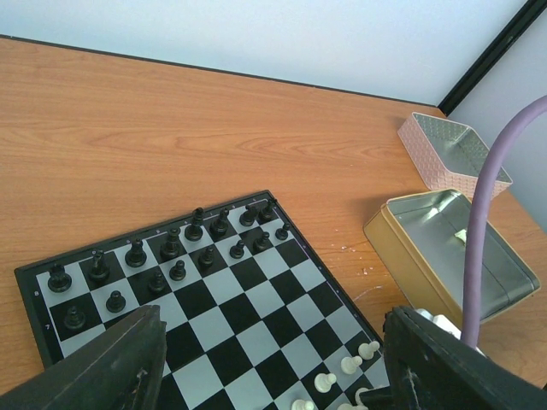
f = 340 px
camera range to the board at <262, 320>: 33 cm.
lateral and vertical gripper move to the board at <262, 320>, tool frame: 1 cm to the left, 17 cm down.
